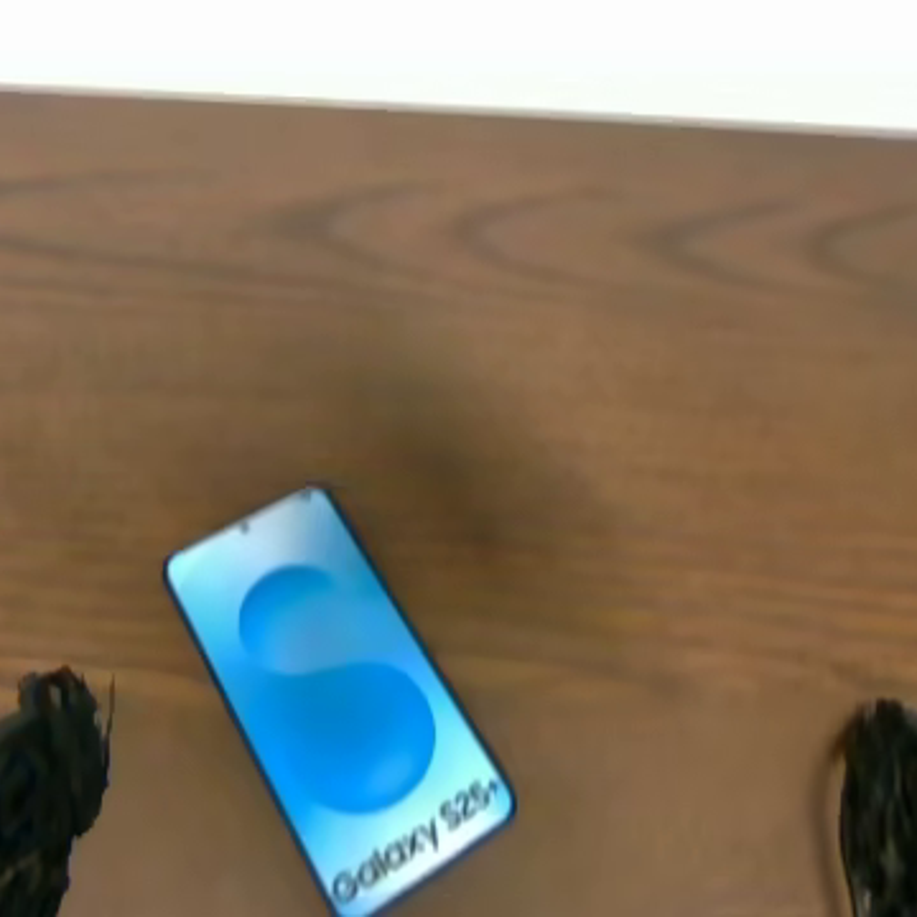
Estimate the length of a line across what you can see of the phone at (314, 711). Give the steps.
Real span ≈ 7.3 cm
Opposite edges: (249, 745), (426, 654)
Apparent span = √((426 − 249)² + (745 − 654)²) = 199 px
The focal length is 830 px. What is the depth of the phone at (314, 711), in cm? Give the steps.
Distance from the camera = focal length × real span / apparent span = 830 × 7.3 / 199 = 30.4 cm
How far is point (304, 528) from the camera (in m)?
0.346
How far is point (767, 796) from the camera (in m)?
0.321
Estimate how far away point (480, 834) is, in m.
0.297
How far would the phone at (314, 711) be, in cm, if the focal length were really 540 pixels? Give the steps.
Distance from the camera = focal length × real span / apparent span = 540 × 7.3 / 199 = 19.8 cm
